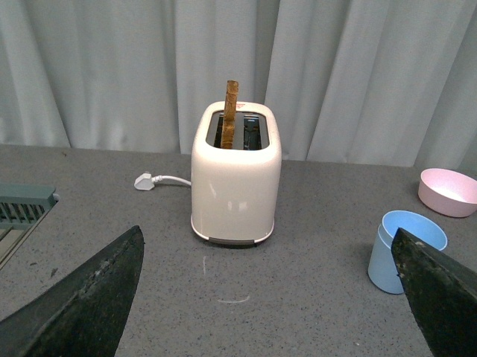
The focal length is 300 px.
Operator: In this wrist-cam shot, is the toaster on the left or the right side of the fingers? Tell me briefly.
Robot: Relative to my fingers, the toaster is on my left.
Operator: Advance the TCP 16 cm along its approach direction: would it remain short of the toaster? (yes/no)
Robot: Yes.
